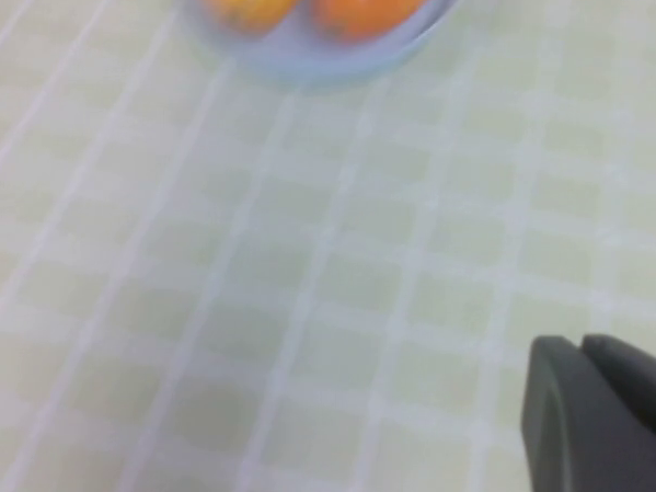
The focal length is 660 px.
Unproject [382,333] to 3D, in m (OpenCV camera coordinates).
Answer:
(0.025, 0.040, 0.299)

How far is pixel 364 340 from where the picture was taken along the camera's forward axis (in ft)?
0.975

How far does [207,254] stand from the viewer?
12.68 inches

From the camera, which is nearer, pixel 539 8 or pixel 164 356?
pixel 164 356

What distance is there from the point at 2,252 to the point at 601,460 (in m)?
0.315

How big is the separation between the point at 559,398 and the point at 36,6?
1.409 ft

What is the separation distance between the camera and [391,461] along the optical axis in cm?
26.7

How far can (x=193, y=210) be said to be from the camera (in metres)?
0.336

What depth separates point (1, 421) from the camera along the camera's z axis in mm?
271

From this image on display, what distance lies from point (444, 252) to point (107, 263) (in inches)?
6.43

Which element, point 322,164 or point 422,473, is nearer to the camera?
point 422,473

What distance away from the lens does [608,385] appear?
9.7cm

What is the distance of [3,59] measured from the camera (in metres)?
0.397

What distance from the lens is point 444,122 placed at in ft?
1.202

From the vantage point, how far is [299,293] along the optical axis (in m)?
0.310

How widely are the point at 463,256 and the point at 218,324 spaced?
12.2 cm

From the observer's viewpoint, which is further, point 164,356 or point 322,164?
point 322,164

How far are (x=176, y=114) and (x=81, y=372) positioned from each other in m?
0.156

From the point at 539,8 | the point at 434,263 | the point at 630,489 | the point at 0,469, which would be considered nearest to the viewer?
the point at 630,489

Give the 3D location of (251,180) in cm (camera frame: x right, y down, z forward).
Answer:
(-4.0, -3.5, 34.7)

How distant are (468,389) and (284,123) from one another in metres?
0.178

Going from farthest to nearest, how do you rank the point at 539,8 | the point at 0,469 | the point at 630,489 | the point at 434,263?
the point at 539,8 > the point at 434,263 > the point at 0,469 > the point at 630,489

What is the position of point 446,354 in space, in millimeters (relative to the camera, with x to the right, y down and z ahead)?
(53, 48, 293)
